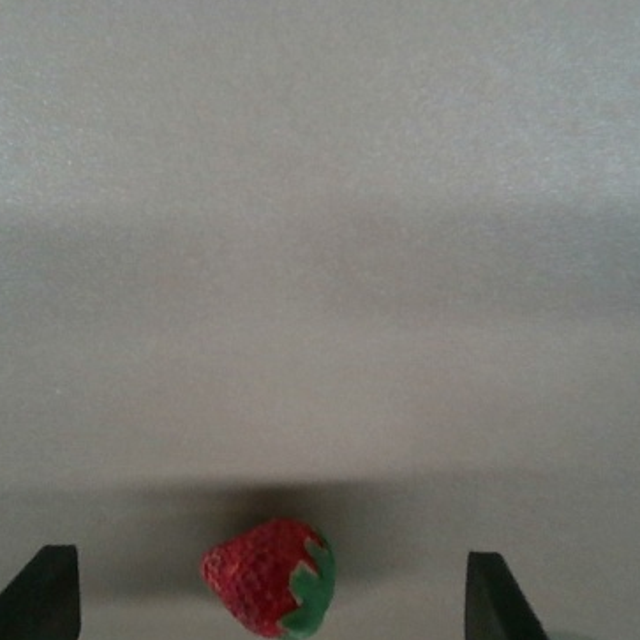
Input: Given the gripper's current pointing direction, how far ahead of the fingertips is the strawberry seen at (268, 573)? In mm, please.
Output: 8 millimeters
